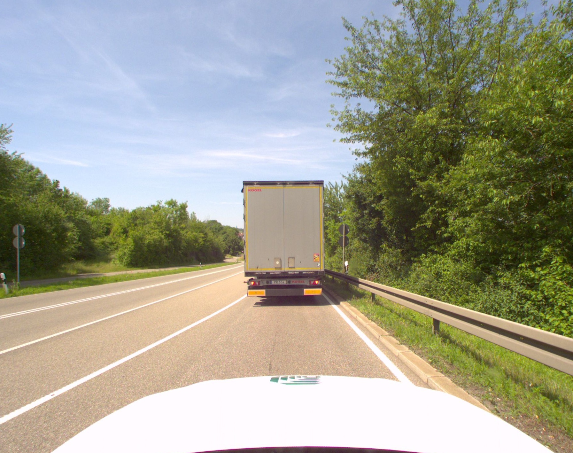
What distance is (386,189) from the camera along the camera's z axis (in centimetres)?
1339

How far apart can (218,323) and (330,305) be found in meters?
3.90

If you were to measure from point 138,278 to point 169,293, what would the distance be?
43.2 ft

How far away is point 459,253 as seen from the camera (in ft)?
29.4

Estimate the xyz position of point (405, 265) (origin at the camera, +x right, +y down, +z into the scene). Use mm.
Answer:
(5728, 1862, 14695)

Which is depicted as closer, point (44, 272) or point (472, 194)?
point (472, 194)

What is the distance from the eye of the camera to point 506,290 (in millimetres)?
6974

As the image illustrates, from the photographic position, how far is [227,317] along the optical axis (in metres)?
7.91

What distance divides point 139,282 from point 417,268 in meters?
18.4

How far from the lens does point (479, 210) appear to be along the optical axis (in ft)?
24.8

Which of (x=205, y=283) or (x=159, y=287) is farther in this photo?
(x=205, y=283)

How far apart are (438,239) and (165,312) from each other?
9616 millimetres

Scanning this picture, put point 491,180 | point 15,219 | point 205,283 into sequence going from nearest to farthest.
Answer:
point 491,180
point 205,283
point 15,219

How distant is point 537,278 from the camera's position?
5.86 meters

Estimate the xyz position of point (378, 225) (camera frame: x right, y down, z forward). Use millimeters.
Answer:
(5222, -41, 17604)

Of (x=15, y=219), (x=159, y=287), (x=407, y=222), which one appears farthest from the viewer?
(x=15, y=219)

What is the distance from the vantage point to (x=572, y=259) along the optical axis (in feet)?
20.7

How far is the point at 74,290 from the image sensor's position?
15991 mm

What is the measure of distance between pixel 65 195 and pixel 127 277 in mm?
27660

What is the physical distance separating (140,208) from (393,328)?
3104 inches

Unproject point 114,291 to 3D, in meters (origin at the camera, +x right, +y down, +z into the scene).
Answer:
(-8.60, 3.22, 15.43)

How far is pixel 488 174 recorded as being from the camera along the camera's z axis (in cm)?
738

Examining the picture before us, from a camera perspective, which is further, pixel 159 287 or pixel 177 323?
pixel 159 287
